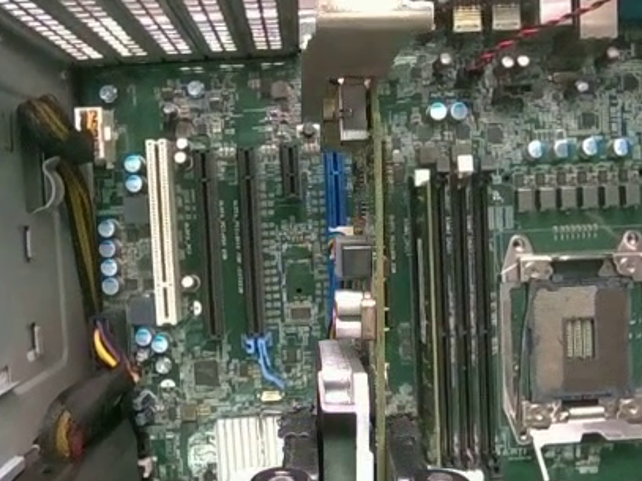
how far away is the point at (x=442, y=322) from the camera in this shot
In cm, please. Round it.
30 centimeters.
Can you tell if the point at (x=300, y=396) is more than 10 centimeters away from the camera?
Yes.
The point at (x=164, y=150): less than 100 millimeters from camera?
No.
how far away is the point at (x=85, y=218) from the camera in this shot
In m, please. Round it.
0.28 meters.
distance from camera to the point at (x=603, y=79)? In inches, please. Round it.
12 inches.
